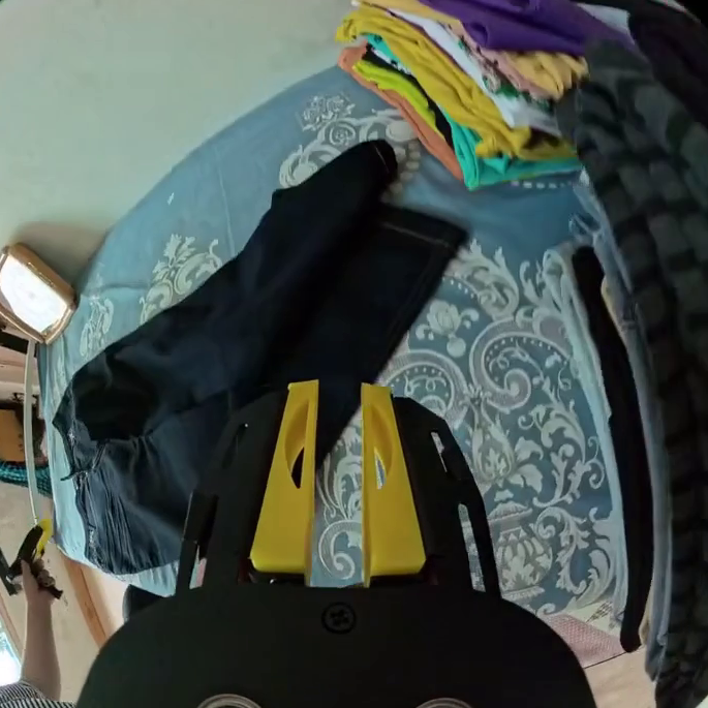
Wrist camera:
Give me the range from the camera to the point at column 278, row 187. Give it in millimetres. 440 millimetres, roughly.
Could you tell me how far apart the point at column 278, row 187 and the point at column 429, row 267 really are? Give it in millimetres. I'd say 304 millimetres.
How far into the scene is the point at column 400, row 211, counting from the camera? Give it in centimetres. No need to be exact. I'd say 34 centimetres.
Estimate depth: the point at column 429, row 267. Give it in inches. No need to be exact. About 12 inches from the camera.
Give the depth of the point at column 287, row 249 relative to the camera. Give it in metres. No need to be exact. Its depth is about 0.35 metres.
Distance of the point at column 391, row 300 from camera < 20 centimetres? no
